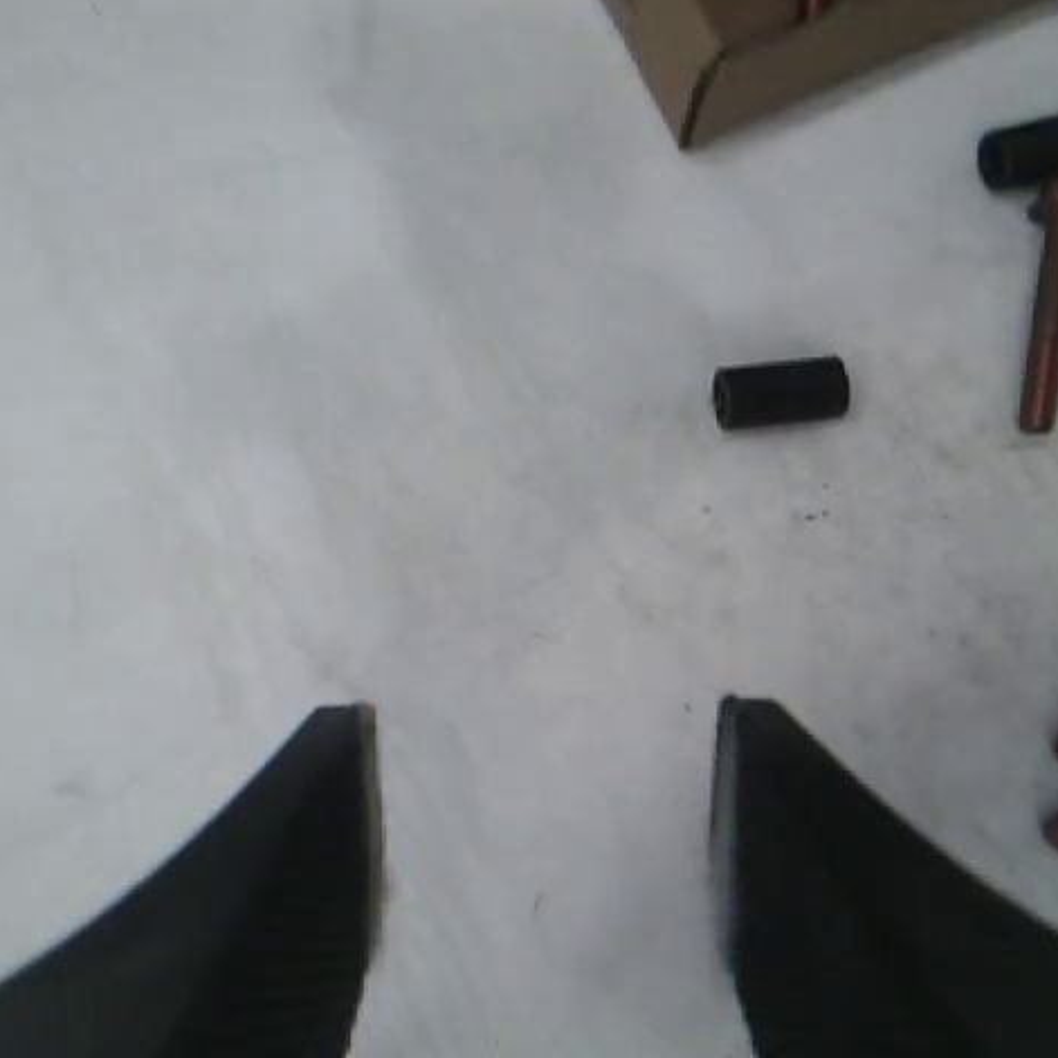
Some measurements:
The physical width of the loose sleeve comes out to two centimetres.
The longest visible dimension of the loose sleeve is four centimetres.
